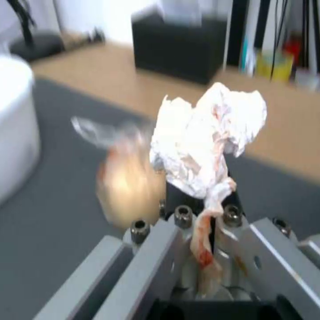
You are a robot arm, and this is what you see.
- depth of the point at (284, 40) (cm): 211.1
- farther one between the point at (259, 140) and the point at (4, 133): point at (259, 140)
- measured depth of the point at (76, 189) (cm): 32.8
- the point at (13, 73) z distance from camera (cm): 37.6
